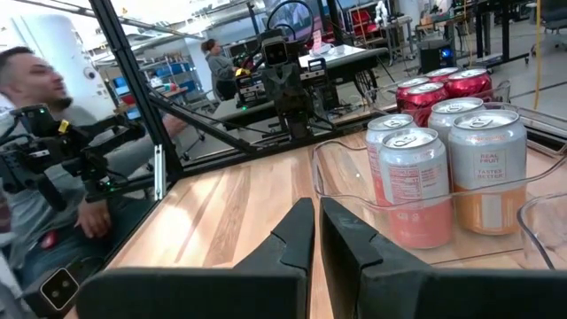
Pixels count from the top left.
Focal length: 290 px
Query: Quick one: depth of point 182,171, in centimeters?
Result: 80 cm
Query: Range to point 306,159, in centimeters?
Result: 67 cm
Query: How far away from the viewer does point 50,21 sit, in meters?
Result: 3.26 m
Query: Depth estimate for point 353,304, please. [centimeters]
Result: 6 cm
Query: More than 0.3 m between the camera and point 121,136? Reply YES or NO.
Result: YES
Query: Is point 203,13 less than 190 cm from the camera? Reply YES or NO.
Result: NO
